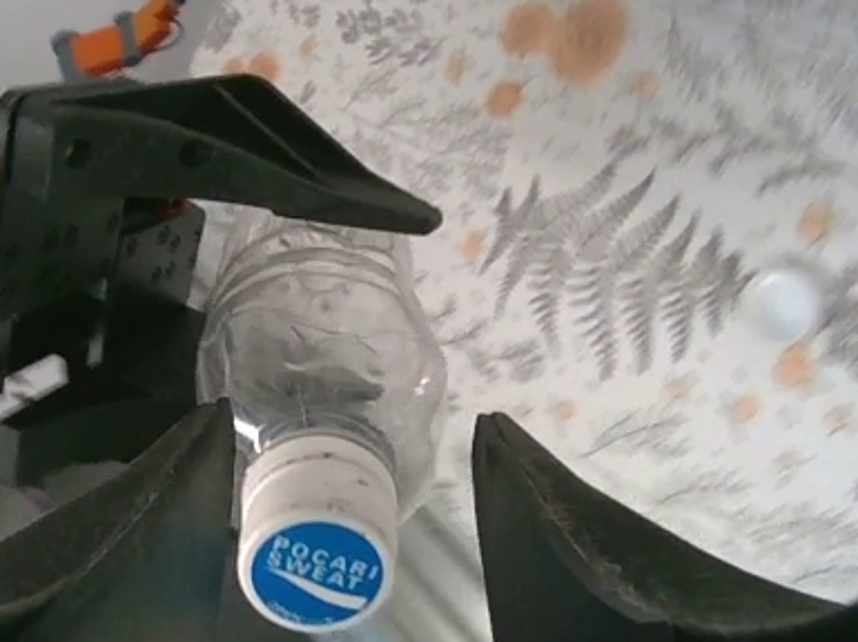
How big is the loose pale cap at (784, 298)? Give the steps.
Physical size ≈ 3.1 cm
Edges: (784, 266), (784, 342)
Size in pixels = 342 - 266 = 76 px
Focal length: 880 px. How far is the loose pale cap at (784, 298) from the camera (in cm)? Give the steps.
Depth = focal length · physical size / size in pixels = 880 · 3.1 / 76 = 35.9 cm
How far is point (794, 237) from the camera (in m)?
0.361
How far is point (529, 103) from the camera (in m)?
0.468
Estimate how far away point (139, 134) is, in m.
0.215
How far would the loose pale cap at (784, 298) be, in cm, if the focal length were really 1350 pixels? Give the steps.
Depth = focal length · physical size / size in pixels = 1350 · 3.1 / 76 = 55.1 cm
